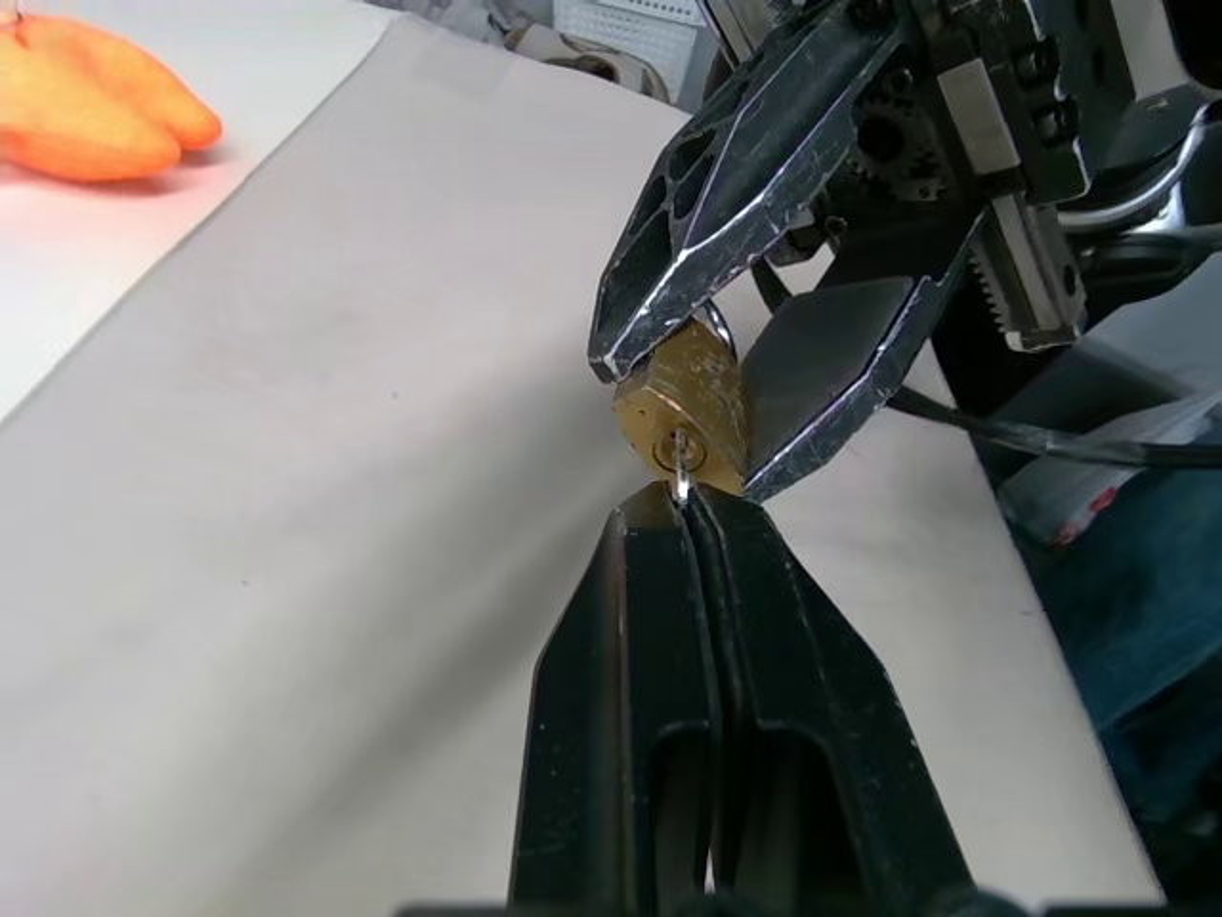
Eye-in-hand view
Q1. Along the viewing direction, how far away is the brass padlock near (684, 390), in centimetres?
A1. 10.2cm

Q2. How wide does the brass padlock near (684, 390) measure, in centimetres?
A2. 2.2cm

